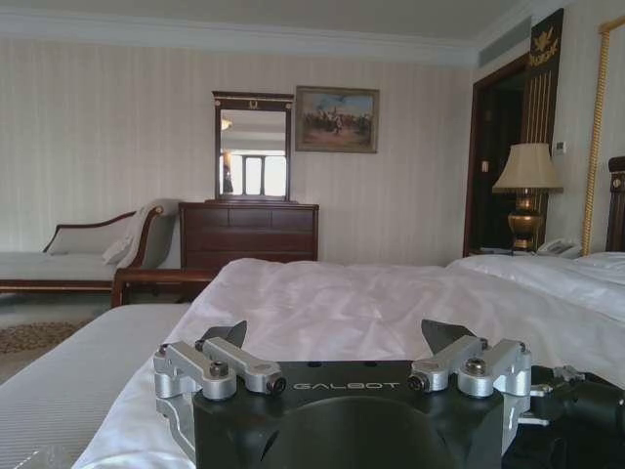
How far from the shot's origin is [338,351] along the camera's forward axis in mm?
748

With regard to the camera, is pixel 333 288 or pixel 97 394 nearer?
pixel 97 394

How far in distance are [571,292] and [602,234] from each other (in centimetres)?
141.9

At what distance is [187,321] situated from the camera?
862mm

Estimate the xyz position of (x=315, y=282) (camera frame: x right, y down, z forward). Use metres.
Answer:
(0.005, 0.148, 1.322)

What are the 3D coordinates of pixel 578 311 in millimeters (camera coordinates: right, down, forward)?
(733, 199, 1062)

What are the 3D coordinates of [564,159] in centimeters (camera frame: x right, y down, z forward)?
(169.4, -54.0, 259.0)

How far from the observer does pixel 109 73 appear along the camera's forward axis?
3.425 metres

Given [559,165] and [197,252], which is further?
[197,252]

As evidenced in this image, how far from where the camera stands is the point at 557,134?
266.5 centimetres

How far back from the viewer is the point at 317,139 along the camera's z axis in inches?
144.96

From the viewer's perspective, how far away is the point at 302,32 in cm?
354.7

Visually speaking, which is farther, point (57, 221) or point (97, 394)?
point (57, 221)

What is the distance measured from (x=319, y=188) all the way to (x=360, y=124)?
72.8cm

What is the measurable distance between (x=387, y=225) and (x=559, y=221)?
5.088 ft

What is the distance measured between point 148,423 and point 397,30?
12.679 feet

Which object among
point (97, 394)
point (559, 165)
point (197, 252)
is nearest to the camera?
point (97, 394)

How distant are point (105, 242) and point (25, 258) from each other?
0.591m

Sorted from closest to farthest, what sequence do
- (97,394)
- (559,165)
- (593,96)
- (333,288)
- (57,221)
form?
(97,394) → (333,288) → (593,96) → (559,165) → (57,221)

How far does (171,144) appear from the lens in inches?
139.68

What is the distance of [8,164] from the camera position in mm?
3405

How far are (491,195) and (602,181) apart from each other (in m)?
1.438

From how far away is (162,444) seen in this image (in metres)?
0.398
